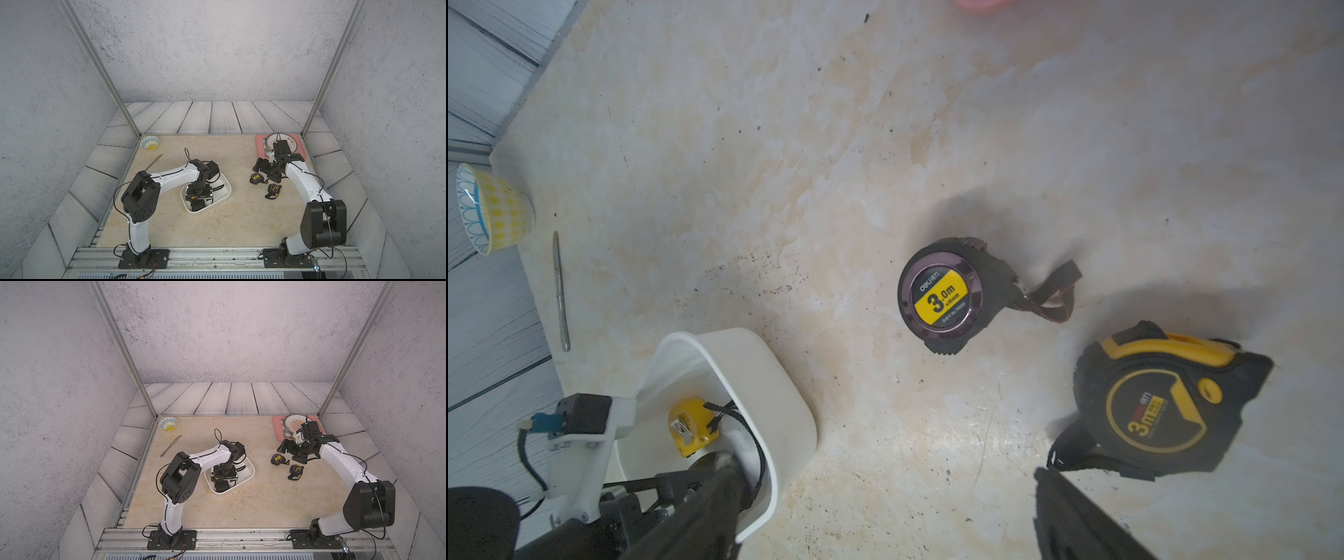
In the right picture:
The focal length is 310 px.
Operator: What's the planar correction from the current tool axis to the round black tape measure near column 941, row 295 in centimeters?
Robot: The move is 2.7 centimetres right and 1.0 centimetres up.
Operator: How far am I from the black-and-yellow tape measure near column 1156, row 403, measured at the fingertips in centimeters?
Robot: Roughly 13.1 centimetres.
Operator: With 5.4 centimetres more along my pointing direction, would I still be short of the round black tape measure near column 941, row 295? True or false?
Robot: true
